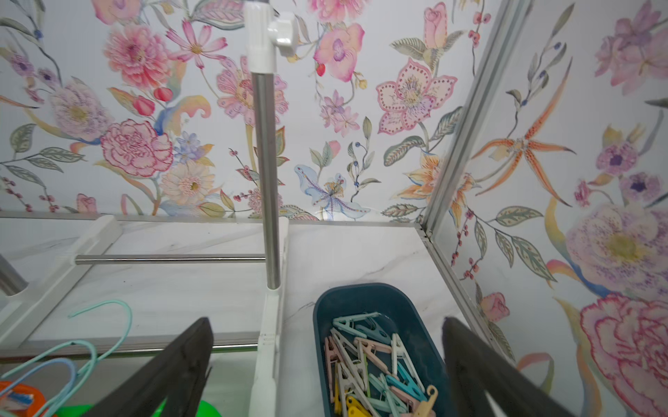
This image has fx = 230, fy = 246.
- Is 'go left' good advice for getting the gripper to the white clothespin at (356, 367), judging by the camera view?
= no
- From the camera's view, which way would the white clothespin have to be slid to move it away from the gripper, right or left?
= right
